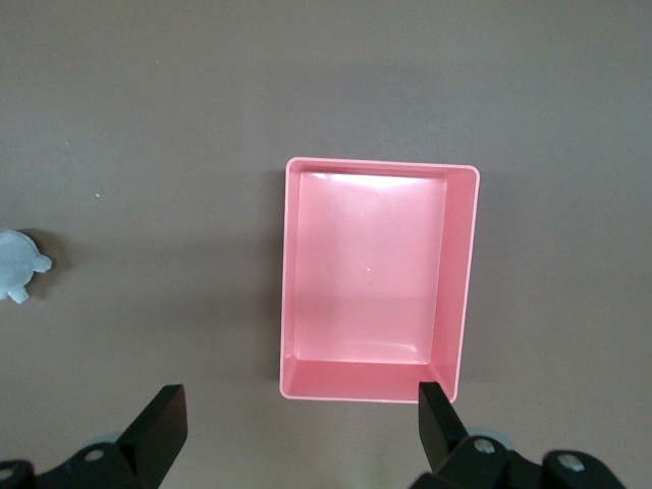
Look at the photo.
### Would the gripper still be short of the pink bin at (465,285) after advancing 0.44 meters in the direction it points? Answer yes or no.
No

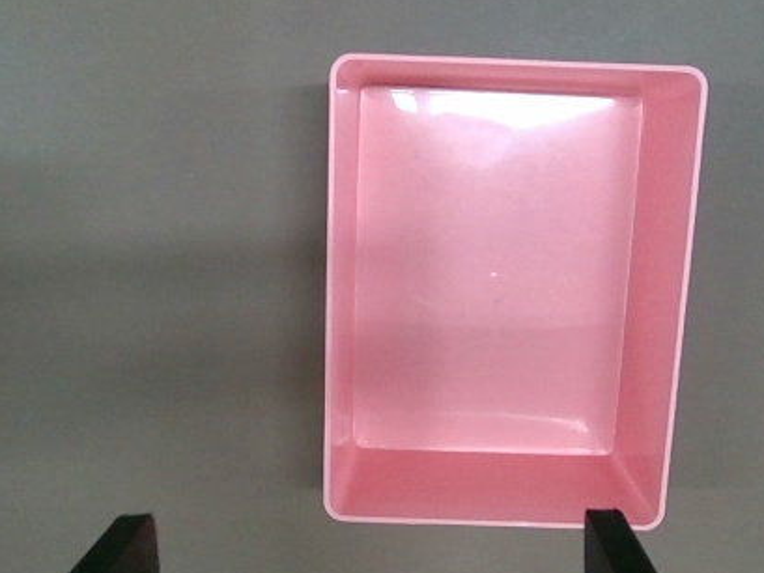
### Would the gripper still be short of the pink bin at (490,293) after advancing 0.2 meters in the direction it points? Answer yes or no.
Yes

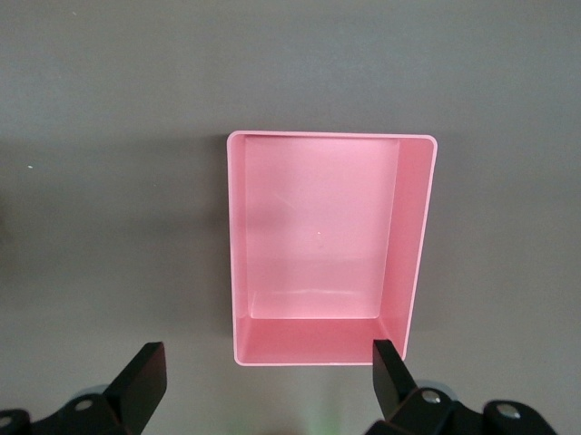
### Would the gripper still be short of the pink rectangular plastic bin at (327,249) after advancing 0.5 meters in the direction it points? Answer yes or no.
No

